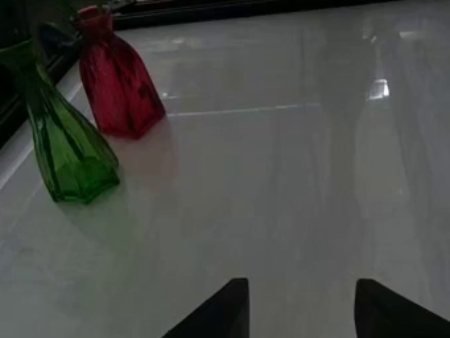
width check, the red vase seen at 126,103 vs 10 cm: is it wider
1. No
2. Yes
Answer: 1.
Which one is more in the foreground, the red vase seen at 126,103 or the green vase seen at 75,157?
1. the red vase
2. the green vase
Answer: 2.
